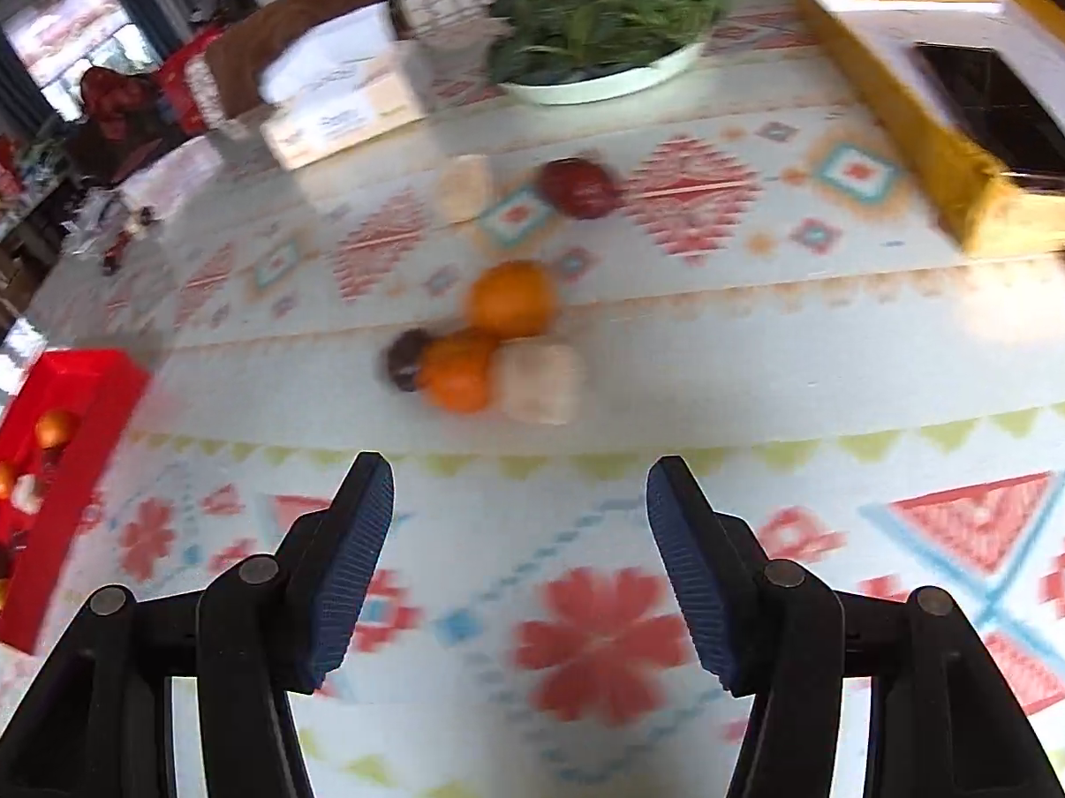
The true width of the dark red fruit near [584, 189] is 0.032 m.
Out of the dark red fruit near [584, 189] and the patterned tablecloth near [615, 642], the one further from the camera is the dark red fruit.
The camera sees the dark round fruit near [407, 358] at a depth of 0.218 m.
distance from the dark red fruit near [584, 189] to the dark round fruit near [407, 358] is roughly 0.114 m
